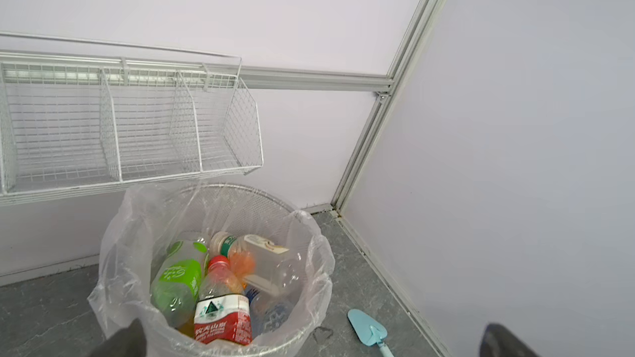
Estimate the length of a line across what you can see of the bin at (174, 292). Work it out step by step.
Physical span ≈ 24.1 cm
Opposite edges: (100, 255), (296, 353)
Span in the image = √((296 − 100)² + (353 − 255)²) = 219 px
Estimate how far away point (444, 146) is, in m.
0.80
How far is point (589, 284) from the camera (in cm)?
59.7
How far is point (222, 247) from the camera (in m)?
0.57
